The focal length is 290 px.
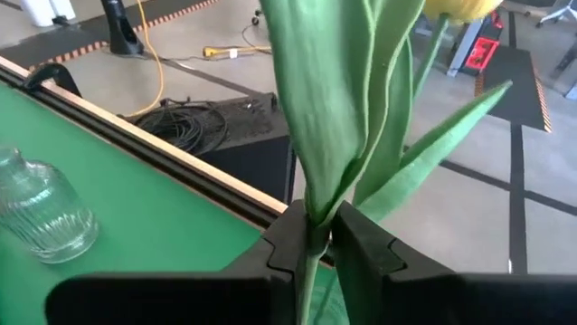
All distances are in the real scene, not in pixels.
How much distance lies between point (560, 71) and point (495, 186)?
78.30 inches

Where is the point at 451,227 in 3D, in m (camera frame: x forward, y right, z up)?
(1.350, 0.765, -0.305)

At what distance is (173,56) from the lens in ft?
7.61

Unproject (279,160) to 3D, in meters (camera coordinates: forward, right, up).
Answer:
(0.950, -0.027, 0.006)

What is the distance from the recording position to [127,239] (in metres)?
0.33

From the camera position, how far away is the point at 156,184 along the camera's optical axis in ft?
1.28

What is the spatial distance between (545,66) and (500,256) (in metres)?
2.45

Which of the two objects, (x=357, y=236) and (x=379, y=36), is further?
(x=379, y=36)

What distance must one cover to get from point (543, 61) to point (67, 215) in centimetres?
380.2

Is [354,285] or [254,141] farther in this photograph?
[254,141]

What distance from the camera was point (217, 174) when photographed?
39.1 cm

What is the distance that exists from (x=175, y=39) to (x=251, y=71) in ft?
2.78

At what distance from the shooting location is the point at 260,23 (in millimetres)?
2921

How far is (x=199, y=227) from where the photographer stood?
34.8cm

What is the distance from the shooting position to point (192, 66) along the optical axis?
2230 millimetres

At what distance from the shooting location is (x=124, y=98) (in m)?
1.89

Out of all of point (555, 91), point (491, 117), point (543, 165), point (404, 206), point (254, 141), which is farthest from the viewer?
point (555, 91)

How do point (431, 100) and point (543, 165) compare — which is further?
point (431, 100)

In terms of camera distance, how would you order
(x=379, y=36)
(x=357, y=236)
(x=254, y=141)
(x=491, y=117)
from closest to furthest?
1. (x=357, y=236)
2. (x=379, y=36)
3. (x=254, y=141)
4. (x=491, y=117)

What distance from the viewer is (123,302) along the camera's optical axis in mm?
35

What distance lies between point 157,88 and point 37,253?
6.254ft

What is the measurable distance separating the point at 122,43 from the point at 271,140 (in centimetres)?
204.7

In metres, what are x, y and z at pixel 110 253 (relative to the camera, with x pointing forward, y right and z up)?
(0.318, -0.194, -0.099)
